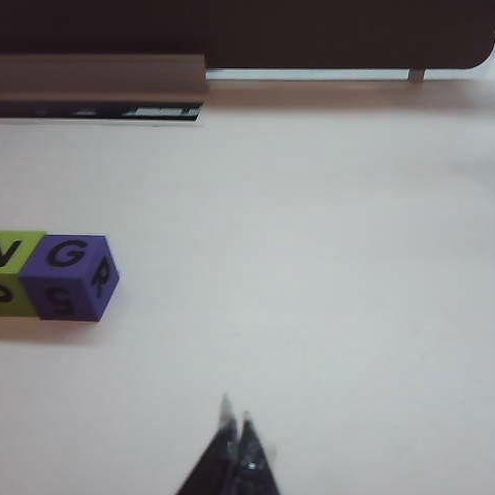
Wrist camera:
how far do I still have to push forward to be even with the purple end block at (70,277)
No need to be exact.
roughly 22 cm
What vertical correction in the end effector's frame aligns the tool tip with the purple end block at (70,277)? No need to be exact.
down by 12 cm
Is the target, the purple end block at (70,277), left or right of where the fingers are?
left
